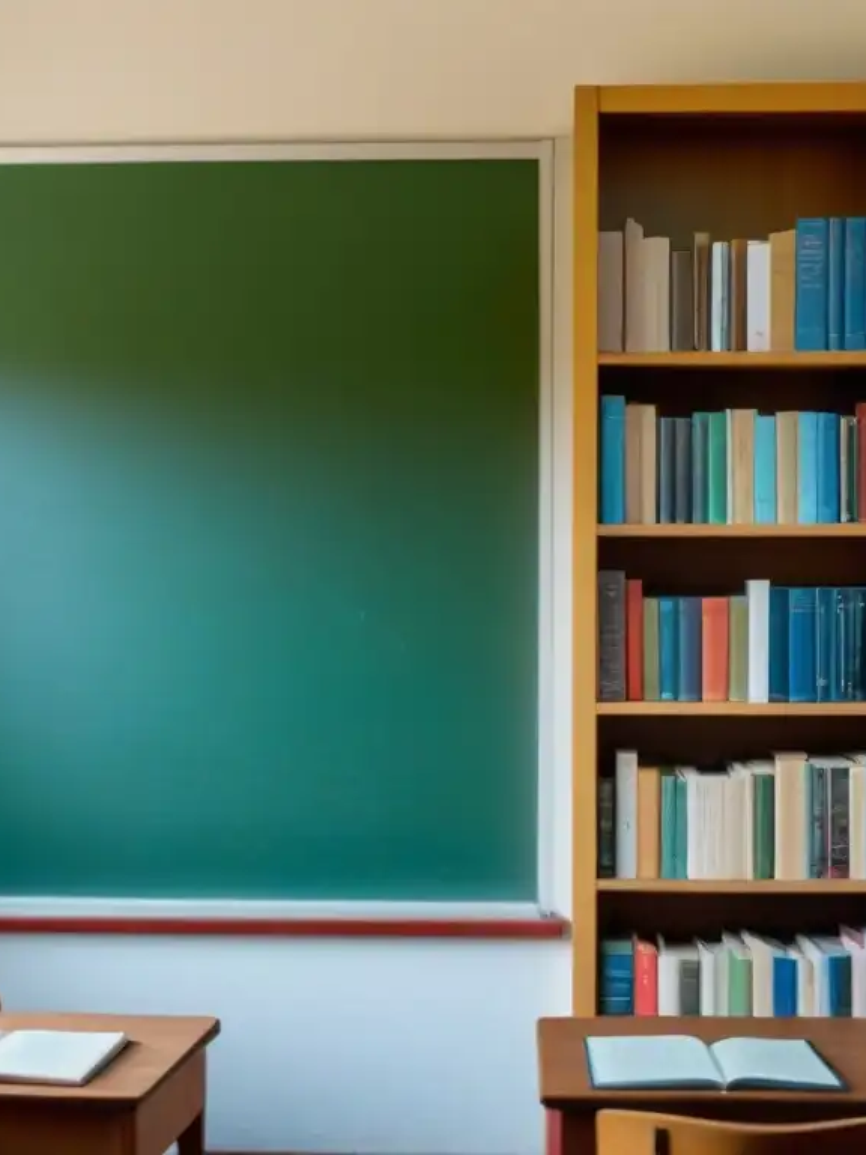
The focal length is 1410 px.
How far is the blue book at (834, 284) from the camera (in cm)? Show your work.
Edges: (837, 217), (833, 350)
Physical size ≈ 32.5 cm
Size in the image = √((837 - 833)² + (350 - 217)²) = 133 px
Distance from the camera = focal length × physical size / size in the image = 1410 × 32.5 / 133 = 344.5 cm
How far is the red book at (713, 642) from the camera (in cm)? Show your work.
Edges: (715, 596), (715, 701)
Physical size ≈ 25.7 cm
Size in the image = 701 - 596 = 105 px
Distance from the camera = focal length × physical size / size in the image = 1410 × 25.7 / 105 = 345.1 cm
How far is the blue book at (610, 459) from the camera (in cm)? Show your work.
Edges: (612, 395), (611, 524)
Physical size ≈ 31.5 cm
Size in the image = √((612 - 611)² + (524 - 395)²) = 129 px
Distance from the camera = focal length × physical size / size in the image = 1410 × 31.5 / 129 = 344.3 cm
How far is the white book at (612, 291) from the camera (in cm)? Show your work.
Edges: (610, 231), (610, 352)
Physical size ≈ 29.8 cm
Size in the image = 352 - 231 = 121 px
Distance from the camera = focal length × physical size / size in the image = 1410 × 29.8 / 121 = 347.3 cm
